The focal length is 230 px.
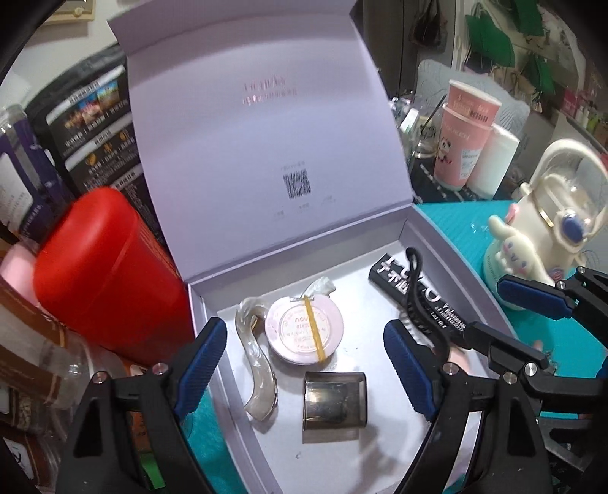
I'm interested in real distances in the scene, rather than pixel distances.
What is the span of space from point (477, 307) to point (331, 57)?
256 mm

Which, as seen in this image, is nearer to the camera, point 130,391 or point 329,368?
point 130,391

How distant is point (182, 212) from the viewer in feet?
0.507

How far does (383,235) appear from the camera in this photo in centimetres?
22.7

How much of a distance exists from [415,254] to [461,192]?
0.235 m

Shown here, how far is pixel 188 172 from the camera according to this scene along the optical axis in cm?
14.8

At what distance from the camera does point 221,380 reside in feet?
0.481

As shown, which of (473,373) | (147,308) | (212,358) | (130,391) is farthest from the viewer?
(473,373)

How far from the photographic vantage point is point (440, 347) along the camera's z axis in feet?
0.490

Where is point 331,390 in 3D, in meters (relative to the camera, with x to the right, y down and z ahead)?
(0.019, 0.090, 0.138)

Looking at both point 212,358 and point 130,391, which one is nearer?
point 130,391

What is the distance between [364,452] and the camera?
130mm

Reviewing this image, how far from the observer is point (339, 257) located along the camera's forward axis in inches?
8.79

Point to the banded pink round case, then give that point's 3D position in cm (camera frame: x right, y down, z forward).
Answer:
(304,328), at (0.1, 4.8, 15.2)

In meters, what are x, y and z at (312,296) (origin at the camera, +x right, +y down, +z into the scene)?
(0.007, 0.029, 0.165)

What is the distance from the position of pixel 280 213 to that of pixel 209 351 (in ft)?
0.378

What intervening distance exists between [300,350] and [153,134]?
191mm

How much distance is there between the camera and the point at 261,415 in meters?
0.131
